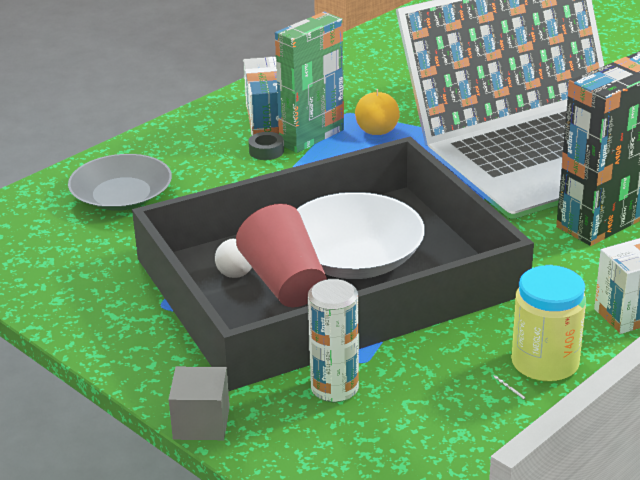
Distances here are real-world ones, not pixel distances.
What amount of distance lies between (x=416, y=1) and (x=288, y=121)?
1.893 ft

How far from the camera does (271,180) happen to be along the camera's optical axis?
1.756m

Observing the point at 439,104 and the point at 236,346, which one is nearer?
the point at 236,346

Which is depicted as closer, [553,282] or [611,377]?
[611,377]

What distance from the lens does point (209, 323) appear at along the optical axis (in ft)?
4.944

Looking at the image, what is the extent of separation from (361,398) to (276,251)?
7.96 inches

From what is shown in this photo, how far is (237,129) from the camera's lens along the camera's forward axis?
2024 millimetres

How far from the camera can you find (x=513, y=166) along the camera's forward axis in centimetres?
188.7

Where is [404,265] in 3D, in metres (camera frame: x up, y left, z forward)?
(-0.032, -0.107, 1.705)

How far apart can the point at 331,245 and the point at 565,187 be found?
310 mm

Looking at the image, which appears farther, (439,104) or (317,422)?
(439,104)

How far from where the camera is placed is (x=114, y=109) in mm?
3492

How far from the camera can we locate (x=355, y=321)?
1442 millimetres

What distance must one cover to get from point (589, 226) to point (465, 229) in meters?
0.157

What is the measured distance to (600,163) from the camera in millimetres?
1672

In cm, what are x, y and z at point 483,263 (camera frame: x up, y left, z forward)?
(-2.8, -19.2, 159.0)

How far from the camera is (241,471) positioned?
1.401 m
